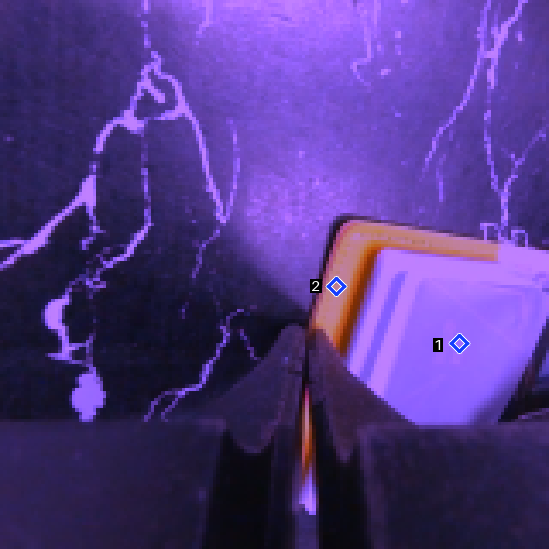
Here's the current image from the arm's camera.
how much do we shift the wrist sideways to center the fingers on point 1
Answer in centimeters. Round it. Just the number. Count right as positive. 5
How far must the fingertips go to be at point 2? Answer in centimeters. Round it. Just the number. 2
